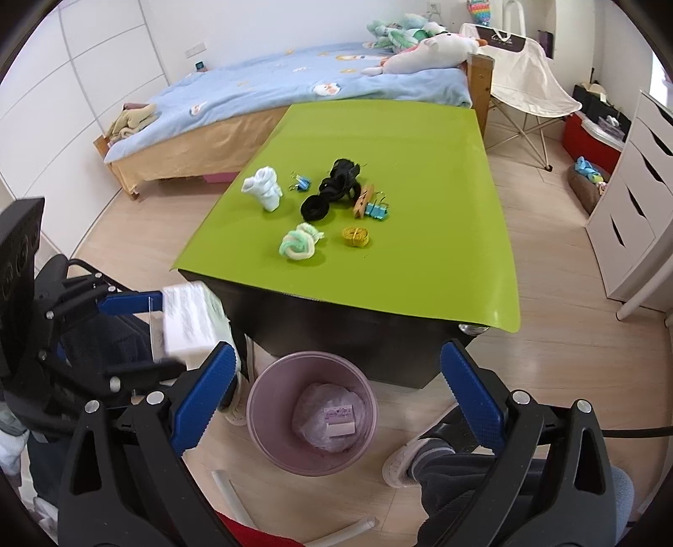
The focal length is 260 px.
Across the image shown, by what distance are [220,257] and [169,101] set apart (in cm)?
155.2

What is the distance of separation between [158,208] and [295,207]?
127.2cm

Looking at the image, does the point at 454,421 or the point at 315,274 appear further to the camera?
the point at 454,421

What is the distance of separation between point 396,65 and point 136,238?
1.401 m

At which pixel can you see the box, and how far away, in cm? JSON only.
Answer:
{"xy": [189, 324], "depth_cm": 14.3}

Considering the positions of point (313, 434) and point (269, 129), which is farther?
point (269, 129)

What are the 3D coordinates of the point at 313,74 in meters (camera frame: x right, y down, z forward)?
(-0.087, -0.780, 0.797)

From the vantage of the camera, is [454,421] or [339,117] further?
[339,117]

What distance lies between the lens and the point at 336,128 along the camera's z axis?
48.4 centimetres

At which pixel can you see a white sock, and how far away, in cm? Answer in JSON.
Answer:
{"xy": [264, 192], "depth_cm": 32.0}

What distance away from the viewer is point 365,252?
0.289 m

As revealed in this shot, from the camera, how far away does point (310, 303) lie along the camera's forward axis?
27.4cm

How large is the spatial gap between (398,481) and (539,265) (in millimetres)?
737

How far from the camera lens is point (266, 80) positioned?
86.6cm

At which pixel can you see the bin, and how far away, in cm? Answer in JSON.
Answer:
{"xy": [261, 420], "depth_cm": 38.1}

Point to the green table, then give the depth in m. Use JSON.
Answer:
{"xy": [420, 252], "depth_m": 0.279}

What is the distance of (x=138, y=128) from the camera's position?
0.934 meters

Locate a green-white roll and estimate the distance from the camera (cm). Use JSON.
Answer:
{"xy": [298, 246], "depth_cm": 27.7}

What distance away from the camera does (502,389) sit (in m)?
0.070

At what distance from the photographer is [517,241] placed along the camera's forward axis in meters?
0.710

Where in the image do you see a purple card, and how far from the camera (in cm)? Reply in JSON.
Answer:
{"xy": [340, 418], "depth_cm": 48.8}

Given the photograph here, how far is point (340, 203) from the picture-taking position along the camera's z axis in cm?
34.2

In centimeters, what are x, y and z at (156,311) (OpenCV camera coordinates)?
(-14.1, 3.0, 16.6)
